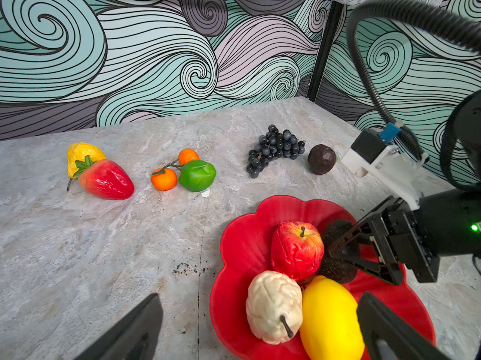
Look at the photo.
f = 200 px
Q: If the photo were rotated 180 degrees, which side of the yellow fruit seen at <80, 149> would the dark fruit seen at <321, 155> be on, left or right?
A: Left
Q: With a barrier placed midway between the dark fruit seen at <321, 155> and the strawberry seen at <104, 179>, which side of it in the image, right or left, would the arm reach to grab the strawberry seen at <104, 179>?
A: Left
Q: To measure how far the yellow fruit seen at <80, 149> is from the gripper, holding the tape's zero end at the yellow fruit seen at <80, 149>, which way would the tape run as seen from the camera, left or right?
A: Right
